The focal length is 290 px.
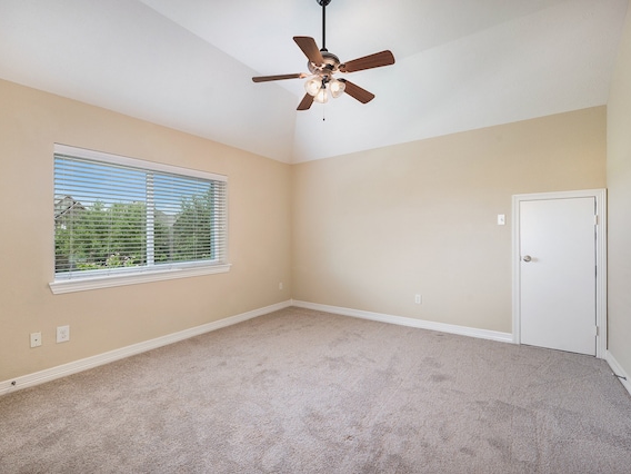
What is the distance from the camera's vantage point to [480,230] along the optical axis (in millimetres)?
3487

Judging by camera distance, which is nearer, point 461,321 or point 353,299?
point 461,321

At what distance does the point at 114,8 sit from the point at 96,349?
2936 mm

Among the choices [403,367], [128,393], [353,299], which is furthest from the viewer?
[353,299]

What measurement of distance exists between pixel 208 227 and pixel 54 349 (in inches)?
77.6

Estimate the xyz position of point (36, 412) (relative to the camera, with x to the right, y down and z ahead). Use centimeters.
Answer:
(-198, 124, 206)

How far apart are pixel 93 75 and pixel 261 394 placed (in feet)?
10.0

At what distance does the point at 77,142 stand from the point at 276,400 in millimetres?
2845

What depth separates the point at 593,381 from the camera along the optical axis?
245 centimetres

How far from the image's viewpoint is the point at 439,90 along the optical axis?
3245 millimetres

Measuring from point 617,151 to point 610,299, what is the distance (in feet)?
4.55

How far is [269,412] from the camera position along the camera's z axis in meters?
2.05

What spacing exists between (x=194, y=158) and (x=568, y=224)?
4.26 meters

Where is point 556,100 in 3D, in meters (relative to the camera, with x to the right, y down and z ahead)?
(2.46, -1.39, 2.99)

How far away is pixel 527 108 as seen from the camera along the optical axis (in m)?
3.14

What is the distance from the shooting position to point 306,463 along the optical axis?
1.58m

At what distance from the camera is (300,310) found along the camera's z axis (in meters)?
4.76

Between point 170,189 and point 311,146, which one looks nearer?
point 170,189

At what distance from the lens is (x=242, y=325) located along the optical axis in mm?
4015

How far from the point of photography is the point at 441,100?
3341 mm

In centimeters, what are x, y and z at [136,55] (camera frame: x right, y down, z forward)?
(-159, -161, 259)

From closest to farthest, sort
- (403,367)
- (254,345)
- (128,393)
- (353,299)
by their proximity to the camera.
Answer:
(128,393)
(403,367)
(254,345)
(353,299)

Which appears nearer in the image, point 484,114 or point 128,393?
point 128,393
